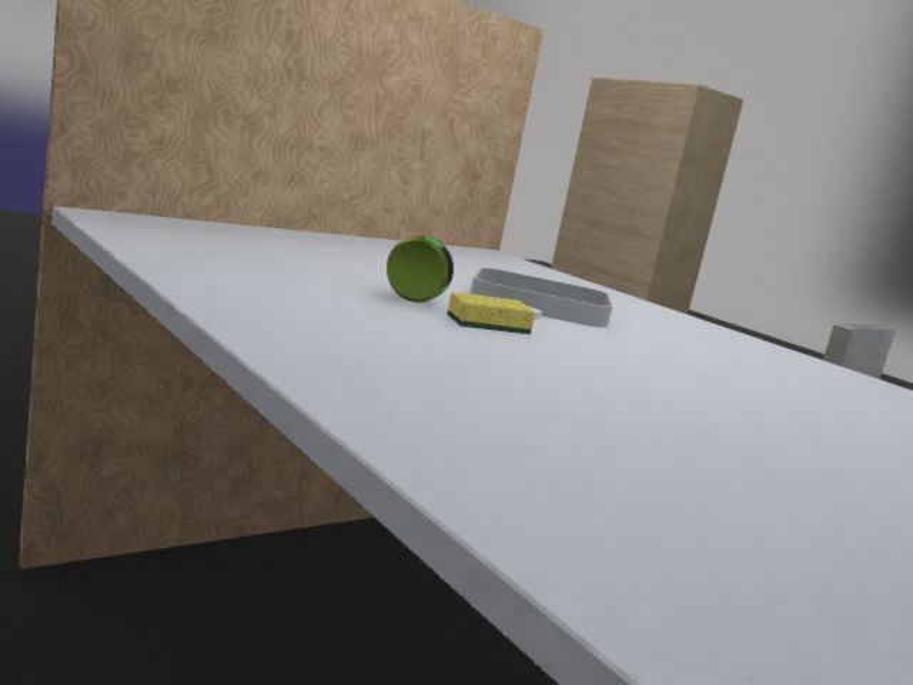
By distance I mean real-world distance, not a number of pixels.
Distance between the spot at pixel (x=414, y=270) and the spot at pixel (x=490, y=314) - 13.4 centimeters
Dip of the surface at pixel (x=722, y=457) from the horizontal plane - 0 degrees
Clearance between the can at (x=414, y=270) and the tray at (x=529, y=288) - 8.0 centimeters
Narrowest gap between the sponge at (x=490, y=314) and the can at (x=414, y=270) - 3.0 centimeters
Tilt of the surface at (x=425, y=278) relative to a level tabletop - 90 degrees
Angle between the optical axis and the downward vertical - 77 degrees
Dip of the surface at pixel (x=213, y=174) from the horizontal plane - 90 degrees
